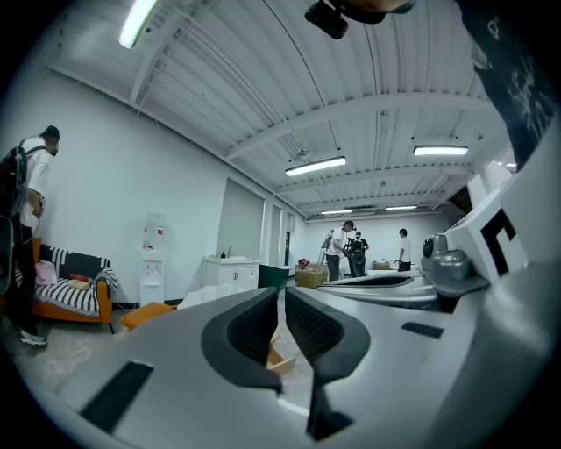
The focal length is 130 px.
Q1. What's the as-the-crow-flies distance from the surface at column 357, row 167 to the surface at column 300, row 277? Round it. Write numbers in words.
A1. Ten feet.

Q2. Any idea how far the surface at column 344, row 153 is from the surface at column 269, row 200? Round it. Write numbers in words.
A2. Eight feet.

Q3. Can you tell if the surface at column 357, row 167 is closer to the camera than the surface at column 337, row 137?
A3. No.

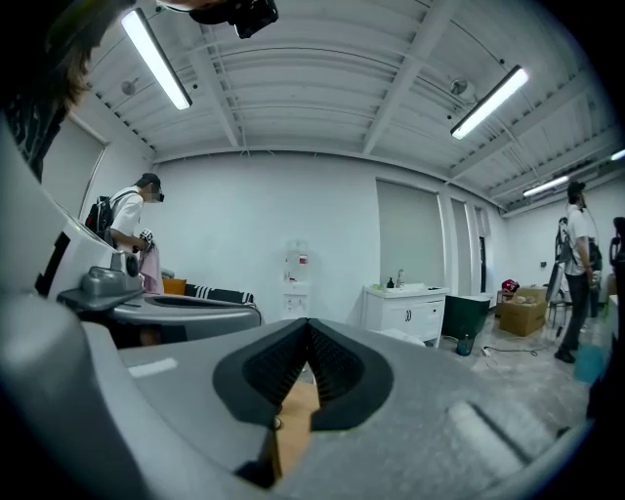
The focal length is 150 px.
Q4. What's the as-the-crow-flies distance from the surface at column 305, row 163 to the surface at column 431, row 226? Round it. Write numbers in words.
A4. Eight feet.

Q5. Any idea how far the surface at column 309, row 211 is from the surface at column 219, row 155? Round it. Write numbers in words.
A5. Six feet.

